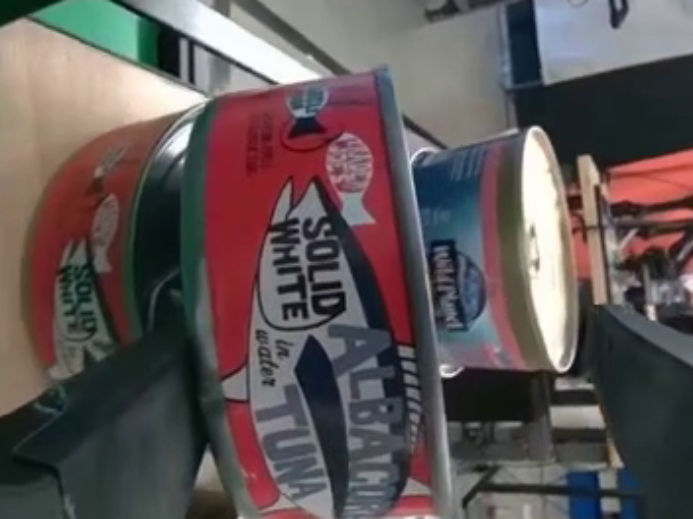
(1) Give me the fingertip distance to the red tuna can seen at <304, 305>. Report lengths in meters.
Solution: Something like 0.027m.
